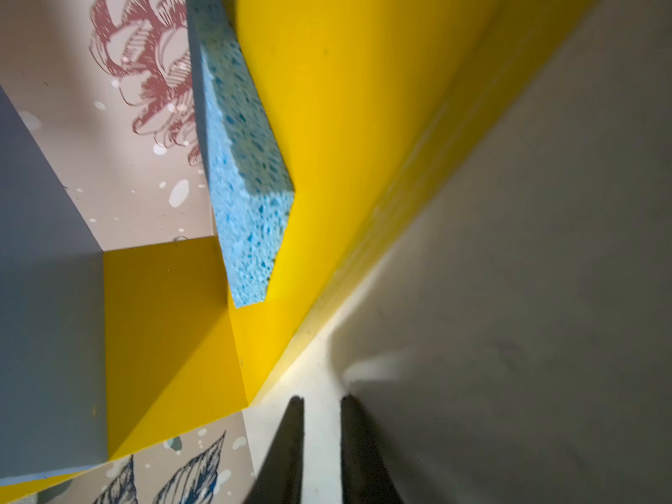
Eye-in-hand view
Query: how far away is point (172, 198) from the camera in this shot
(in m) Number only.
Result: 0.491
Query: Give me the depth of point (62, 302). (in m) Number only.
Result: 0.192
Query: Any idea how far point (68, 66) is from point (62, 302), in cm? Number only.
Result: 27.8
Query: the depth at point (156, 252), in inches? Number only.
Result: 13.0
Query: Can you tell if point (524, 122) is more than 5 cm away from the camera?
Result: no
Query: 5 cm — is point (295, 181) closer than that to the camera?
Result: no
